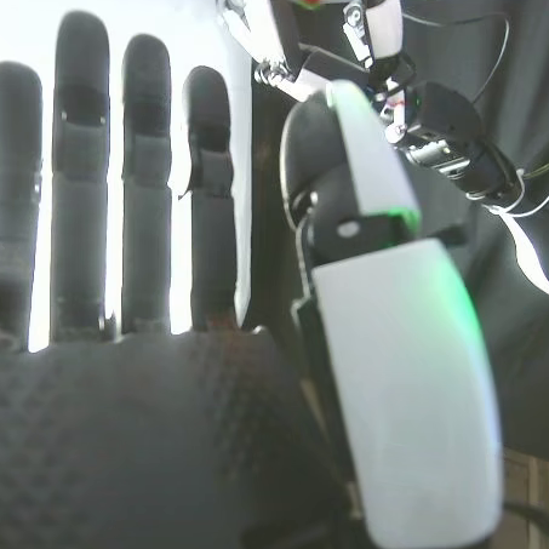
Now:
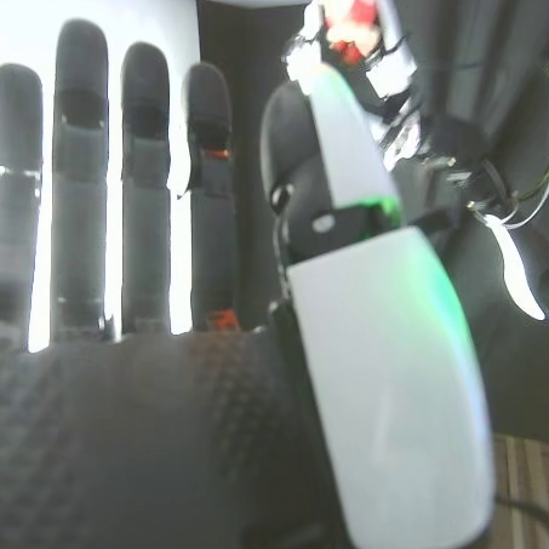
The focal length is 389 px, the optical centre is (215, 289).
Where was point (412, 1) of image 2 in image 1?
[472, 6]
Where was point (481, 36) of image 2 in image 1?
[542, 45]
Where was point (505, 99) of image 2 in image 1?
out of view
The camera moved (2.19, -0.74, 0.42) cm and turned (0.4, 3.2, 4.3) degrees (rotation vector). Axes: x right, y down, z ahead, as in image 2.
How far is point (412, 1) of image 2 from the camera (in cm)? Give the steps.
In image 1: (472, 6)
Lens distortion: too large to triangulate
Depth ≈ 65.0 cm
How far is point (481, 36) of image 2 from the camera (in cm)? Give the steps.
In image 1: (542, 45)
Lens distortion: too large to triangulate
Depth ≈ 63.7 cm
